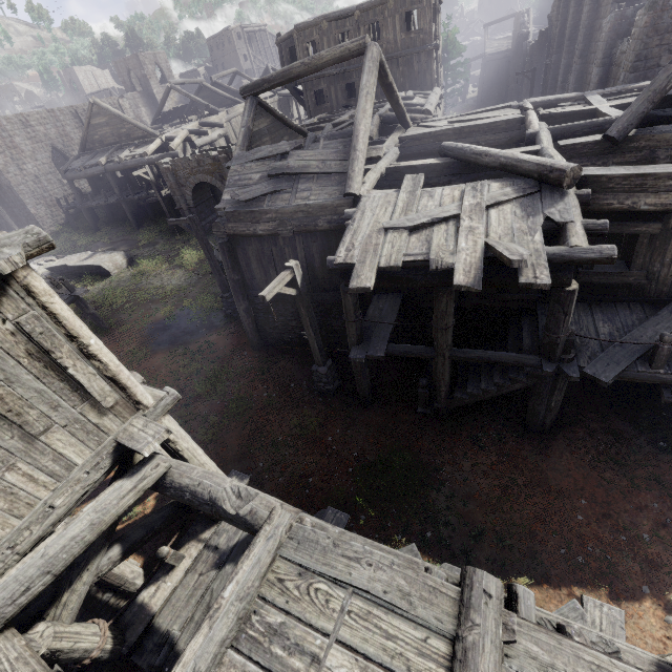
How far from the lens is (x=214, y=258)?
14531mm

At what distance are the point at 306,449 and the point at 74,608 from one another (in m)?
5.95

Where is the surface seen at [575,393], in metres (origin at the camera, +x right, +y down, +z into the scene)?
(6.85, 1.63, 9.59)

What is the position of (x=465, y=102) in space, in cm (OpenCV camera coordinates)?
(1834, -3305, 4753)

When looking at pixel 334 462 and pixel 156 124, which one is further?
pixel 156 124

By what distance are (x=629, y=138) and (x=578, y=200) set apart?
3.42 meters

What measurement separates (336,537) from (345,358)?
8481 millimetres

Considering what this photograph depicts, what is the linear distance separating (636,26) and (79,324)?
2062cm

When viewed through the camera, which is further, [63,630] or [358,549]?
[63,630]

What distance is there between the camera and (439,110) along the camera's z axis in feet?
64.3

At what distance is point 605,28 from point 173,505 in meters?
26.0

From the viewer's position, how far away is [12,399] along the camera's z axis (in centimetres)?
379

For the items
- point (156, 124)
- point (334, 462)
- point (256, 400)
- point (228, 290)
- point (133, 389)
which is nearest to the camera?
point (133, 389)

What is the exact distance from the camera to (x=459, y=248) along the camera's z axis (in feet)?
21.1

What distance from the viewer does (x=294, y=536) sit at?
3941mm

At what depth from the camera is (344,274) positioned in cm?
780

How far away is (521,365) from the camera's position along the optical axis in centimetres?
773

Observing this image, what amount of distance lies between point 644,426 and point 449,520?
218 inches

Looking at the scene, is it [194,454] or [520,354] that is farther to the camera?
[520,354]

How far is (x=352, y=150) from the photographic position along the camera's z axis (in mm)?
9195

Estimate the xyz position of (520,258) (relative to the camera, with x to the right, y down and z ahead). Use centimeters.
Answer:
(295, -124, 539)

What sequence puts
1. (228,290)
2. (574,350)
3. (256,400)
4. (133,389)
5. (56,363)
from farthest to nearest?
(228,290), (256,400), (574,350), (133,389), (56,363)

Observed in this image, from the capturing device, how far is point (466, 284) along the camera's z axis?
593 centimetres
